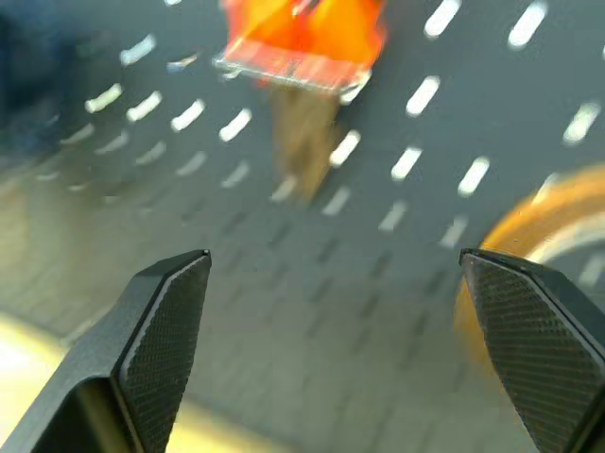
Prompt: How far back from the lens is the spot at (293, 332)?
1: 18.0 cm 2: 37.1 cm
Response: 1

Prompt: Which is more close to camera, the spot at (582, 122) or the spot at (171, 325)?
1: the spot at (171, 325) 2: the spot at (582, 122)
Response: 1

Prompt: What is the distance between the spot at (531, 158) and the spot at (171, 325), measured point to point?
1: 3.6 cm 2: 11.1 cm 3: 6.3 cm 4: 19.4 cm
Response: 2

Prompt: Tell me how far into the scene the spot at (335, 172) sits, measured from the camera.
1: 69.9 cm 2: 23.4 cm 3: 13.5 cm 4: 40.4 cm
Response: 3

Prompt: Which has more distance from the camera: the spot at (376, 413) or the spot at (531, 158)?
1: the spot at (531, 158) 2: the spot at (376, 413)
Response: 2

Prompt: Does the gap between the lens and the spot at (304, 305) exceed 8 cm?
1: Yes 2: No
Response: 1

